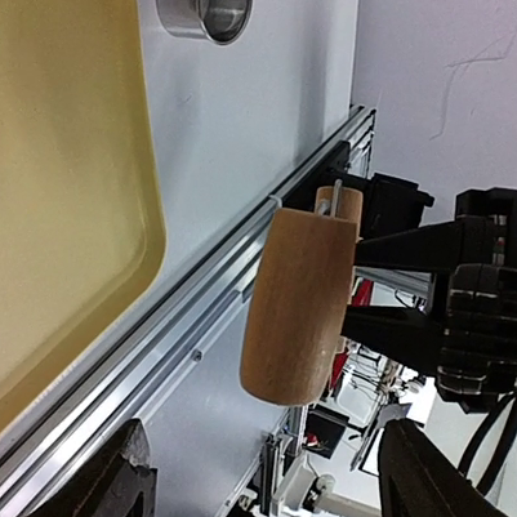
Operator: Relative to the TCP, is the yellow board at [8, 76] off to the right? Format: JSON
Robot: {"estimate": false}
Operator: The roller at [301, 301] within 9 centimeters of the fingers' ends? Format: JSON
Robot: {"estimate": true}
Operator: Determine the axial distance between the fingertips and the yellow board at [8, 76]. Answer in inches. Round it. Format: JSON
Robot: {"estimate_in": 5}
